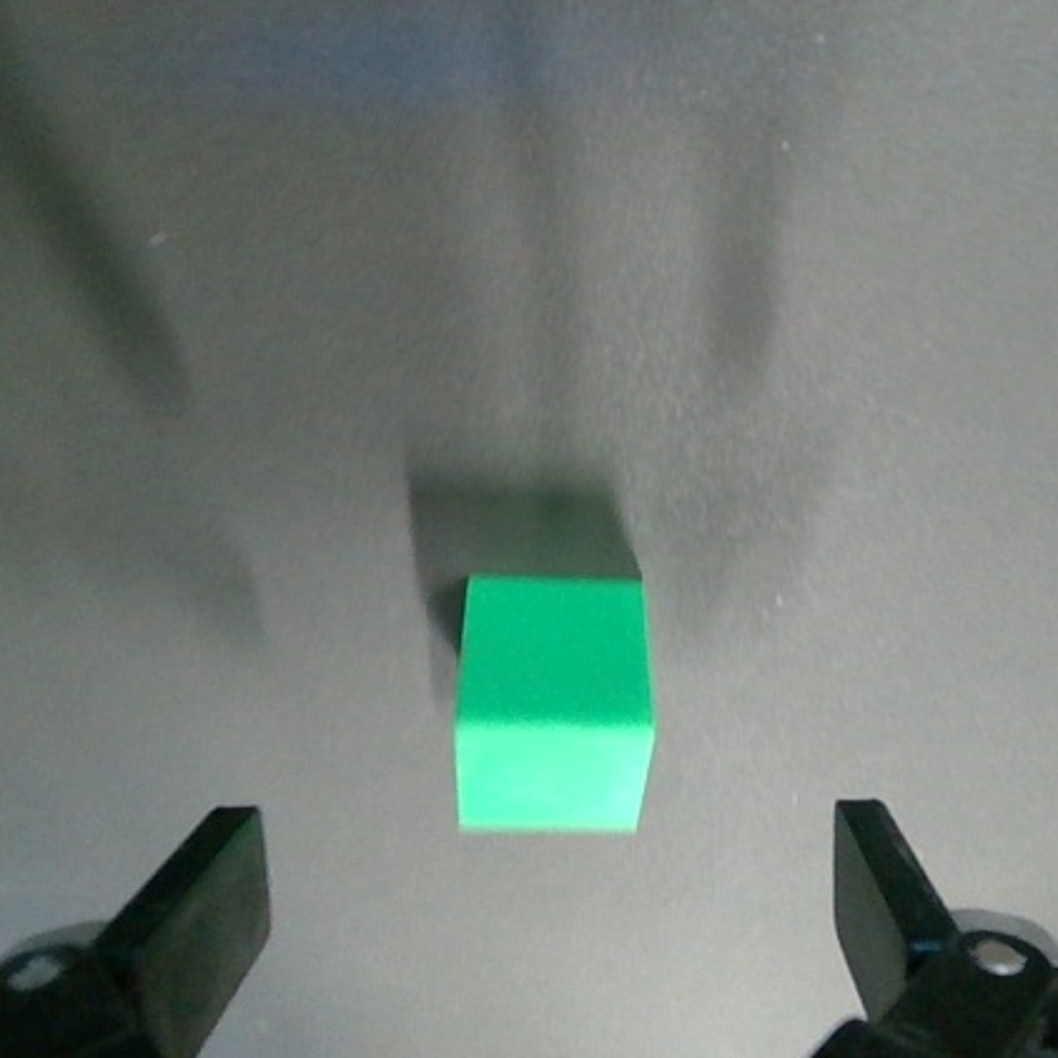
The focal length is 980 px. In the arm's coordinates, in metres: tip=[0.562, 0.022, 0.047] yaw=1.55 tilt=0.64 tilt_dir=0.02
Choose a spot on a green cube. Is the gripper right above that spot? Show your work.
Green cube: at (552, 695)
Going straight down, the gripper lands at: (553, 773)
Error right in the picture: about 0.001 m
Error up in the picture: about 0.014 m
Picture right, in the arm's axes = (cos(yaw), sin(yaw)) = (cos(1.55), sin(1.55)) = (0.021, 1.000)
Picture up, in the arm's axes = (-sin(yaw), cos(yaw)) = (-1.000, 0.021)
Move = error right * picture right + error up * picture up = 0.001 * (0.021, 1.000) + 0.014 * (-1.000, 0.021) = (-0.014, 0.001) m
Goal = tip + move = (0.562, 0.022) + (-0.014, 0.001) = (0.548, 0.023) m
Distance to move = sqrt((-0.014)^2 + 0.001^2) = 0.014 m
Lined up (within 0.02 m)? 0.014 < 0.02, so yes
